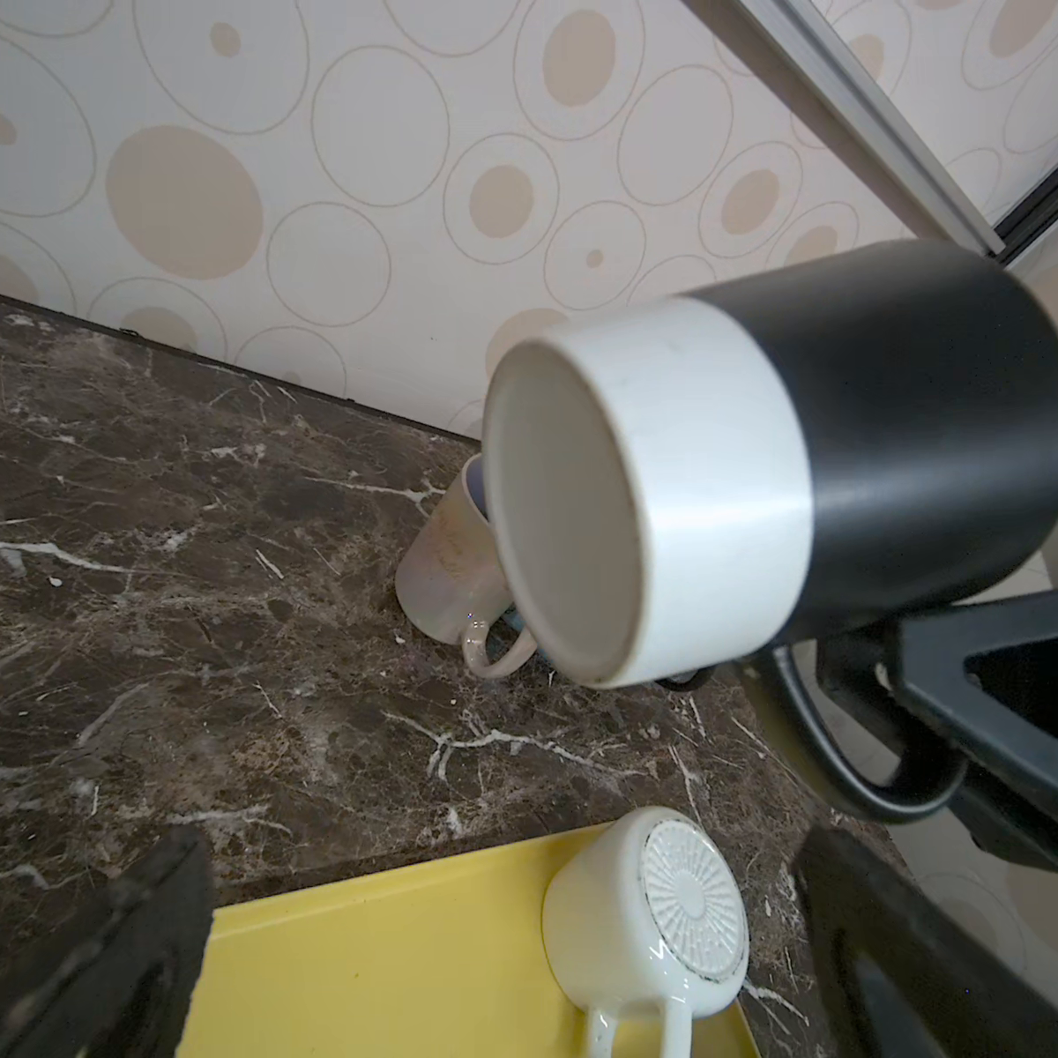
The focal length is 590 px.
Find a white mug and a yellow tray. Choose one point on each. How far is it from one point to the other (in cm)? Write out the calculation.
White mug: pixel (648, 935), depth ≈ 29.1 cm
Yellow tray: pixel (395, 964), depth ≈ 30.2 cm
Offset across the image ≈ 12.8 cm
Depth offset = 30.2 - 29.1 = 1.1 cm
Distance = sqrt(offset across the image^2 + depth offset^2) = sqrt(12.8^2 + 1.1^2) = 12.8 cm
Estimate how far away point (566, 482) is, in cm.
11.2
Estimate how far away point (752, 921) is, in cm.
45.4
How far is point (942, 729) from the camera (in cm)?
12.7
